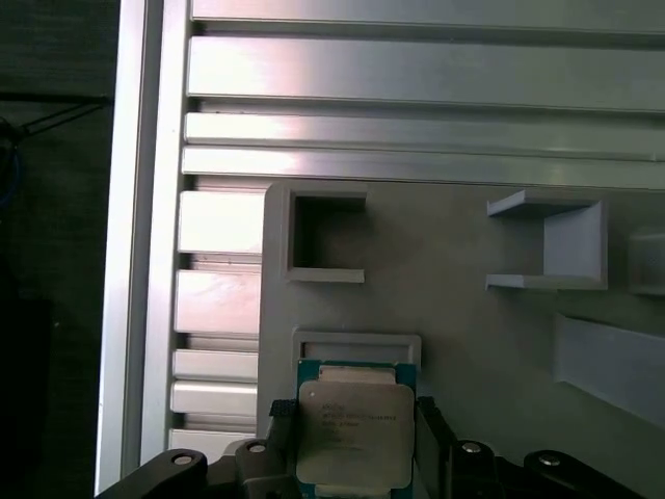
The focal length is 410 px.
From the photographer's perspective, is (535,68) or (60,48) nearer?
(535,68)

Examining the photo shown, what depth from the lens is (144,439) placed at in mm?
205

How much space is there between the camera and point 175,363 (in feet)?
0.678

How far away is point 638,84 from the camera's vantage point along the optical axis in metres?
0.205

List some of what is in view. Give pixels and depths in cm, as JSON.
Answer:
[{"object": "cpu", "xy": [350, 439], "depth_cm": 14.8}]

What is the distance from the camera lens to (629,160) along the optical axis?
0.204m

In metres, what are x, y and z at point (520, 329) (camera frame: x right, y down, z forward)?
(0.090, 0.036, 0.196)

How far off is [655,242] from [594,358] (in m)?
0.062

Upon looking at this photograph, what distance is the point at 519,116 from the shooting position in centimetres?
20.7

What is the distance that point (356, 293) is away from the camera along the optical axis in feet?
0.649

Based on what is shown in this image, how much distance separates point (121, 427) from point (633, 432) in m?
0.249

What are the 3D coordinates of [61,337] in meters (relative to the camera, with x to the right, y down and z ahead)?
(-0.693, 0.215, 1.053)

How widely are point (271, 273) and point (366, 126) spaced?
88mm

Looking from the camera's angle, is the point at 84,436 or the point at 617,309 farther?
the point at 84,436

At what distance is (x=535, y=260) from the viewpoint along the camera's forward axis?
19.7 cm

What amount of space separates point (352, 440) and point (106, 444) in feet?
0.447

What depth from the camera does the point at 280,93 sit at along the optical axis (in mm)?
208
